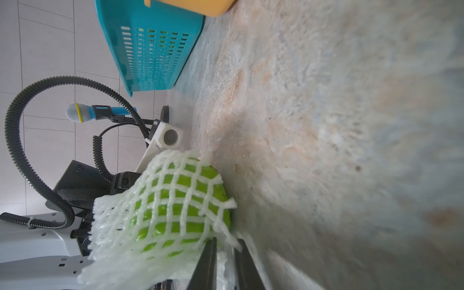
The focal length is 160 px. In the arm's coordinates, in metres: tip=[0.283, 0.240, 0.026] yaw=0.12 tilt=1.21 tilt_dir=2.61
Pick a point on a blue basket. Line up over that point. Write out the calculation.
Blue basket: pixel (152, 36)
Spot straight below the gripper: (227, 246)
Error right in the picture ≈ -0.108 m
Error up in the picture ≈ 0.196 m
Picture right, in the arm's axes = (cos(yaw), sin(yaw)) = (cos(0.12), sin(0.12)) = (0.993, 0.120)
Picture up, in the arm's axes = (-sin(yaw), cos(yaw)) = (-0.120, 0.993)
Move = error right × picture right + error up × picture up = -0.108 × (0.993, 0.120) + 0.196 × (-0.120, 0.993) = (-0.131, 0.182) m
Target = tip + move = (0.283, 0.240) + (-0.131, 0.182) = (0.152, 0.422) m
Distance to move = √((-0.131)² + 0.182²) = 0.224 m
Lined up before moving (within 0.02 m)? 0.224 ≥ 0.02, so no
